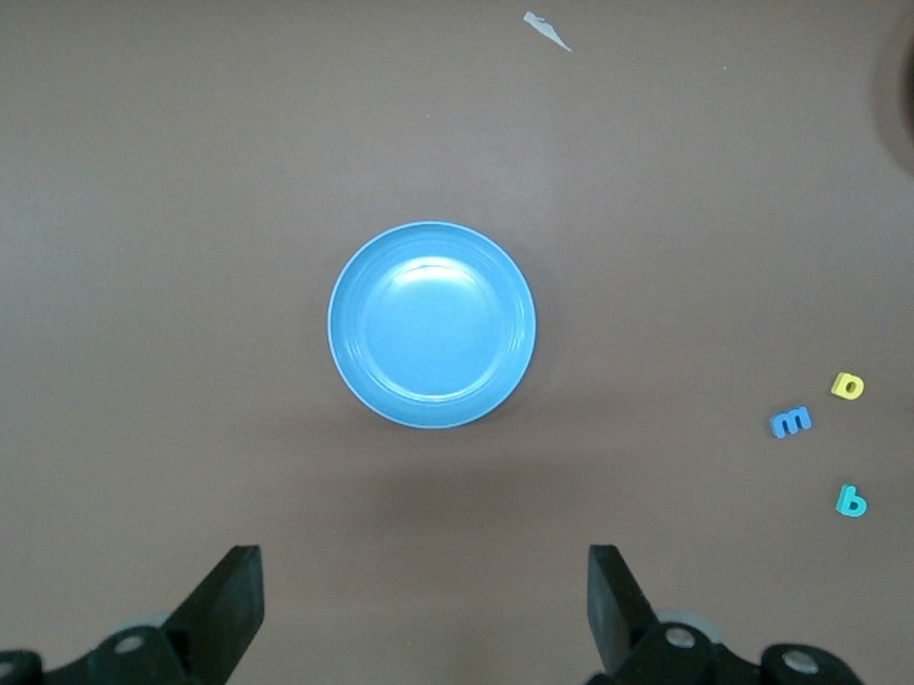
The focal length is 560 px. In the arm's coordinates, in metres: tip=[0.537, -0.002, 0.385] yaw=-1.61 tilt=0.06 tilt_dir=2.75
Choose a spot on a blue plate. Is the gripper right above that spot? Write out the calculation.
Blue plate: pixel (433, 317)
Going straight down, the gripper lands at: (459, 355)
Gap right in the image ≈ -0.025 m
Gap up in the image ≈ 0.038 m
Image right, in the arm's axes = (cos(yaw), sin(yaw)) = (cos(-1.61), sin(-1.61)) = (-0.039, -0.999)
Image up, in the arm's axes = (-sin(yaw), cos(yaw)) = (0.999, -0.039)
Move = gap right · image right + gap up · image up = -0.025 · (-0.039, -0.999) + 0.038 · (0.999, -0.039) = (0.039, 0.023) m
Goal = tip + move = (0.537, -0.002) + (0.039, 0.023) = (0.576, 0.021) m
Length of the move = √(0.039² + 0.023²) = 0.045 m
Lined up (within 0.02 m)? 0.045 ≥ 0.02, so no
